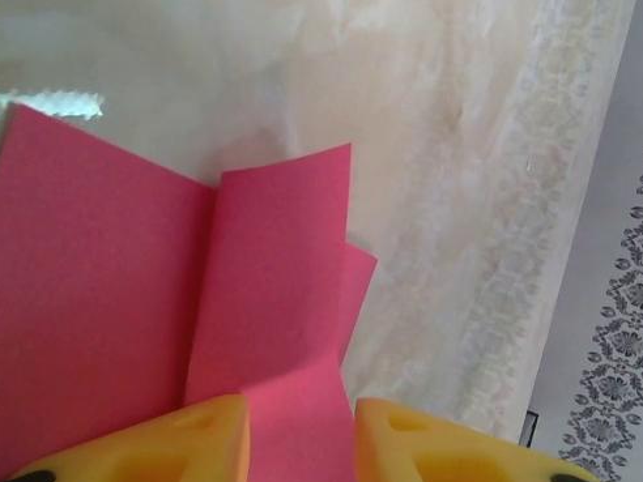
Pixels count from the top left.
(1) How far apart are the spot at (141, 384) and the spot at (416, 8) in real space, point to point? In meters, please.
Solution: Around 0.101 meters, point to point.
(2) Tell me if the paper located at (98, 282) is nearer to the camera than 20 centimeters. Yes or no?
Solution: Yes.
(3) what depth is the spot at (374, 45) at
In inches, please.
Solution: 4.3 inches.
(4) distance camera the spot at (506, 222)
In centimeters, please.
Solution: The camera is 25.6 centimeters from the spot at (506, 222).
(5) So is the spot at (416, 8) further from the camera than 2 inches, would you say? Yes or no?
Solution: Yes.
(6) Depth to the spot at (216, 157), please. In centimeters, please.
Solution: The spot at (216, 157) sits about 8.0 centimeters away.
